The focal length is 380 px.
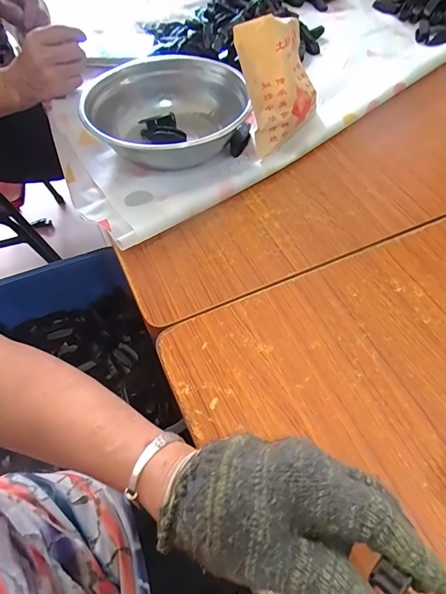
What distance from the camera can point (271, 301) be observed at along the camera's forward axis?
374 millimetres

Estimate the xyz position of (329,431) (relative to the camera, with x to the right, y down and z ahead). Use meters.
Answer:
(0.087, 0.110, 0.311)

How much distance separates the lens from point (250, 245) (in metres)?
0.412

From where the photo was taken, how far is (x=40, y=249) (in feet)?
3.081

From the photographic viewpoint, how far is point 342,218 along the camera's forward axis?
1.424 feet

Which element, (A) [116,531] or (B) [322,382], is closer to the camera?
(B) [322,382]

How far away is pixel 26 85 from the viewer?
0.548m

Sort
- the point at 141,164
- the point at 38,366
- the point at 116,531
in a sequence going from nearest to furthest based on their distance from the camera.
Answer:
the point at 38,366
the point at 116,531
the point at 141,164

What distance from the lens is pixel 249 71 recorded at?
41.3 centimetres

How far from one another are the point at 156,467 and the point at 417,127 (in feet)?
1.757

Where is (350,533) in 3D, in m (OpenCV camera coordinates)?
(0.069, 0.127, 0.204)

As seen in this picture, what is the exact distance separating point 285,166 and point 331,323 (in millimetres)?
220

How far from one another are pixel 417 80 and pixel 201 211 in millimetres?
420

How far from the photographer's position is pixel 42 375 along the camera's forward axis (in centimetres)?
29.6

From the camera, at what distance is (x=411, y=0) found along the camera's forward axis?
690 mm

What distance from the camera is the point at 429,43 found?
633 millimetres

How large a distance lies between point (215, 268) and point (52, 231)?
961 mm

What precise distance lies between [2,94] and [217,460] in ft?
1.982

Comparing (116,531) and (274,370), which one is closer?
(274,370)

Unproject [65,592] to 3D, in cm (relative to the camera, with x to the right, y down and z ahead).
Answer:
(-13.6, 25.5, 32.7)

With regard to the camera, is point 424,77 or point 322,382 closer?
point 322,382

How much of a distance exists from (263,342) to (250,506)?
0.161 meters

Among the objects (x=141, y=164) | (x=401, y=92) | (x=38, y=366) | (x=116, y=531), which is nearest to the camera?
(x=38, y=366)
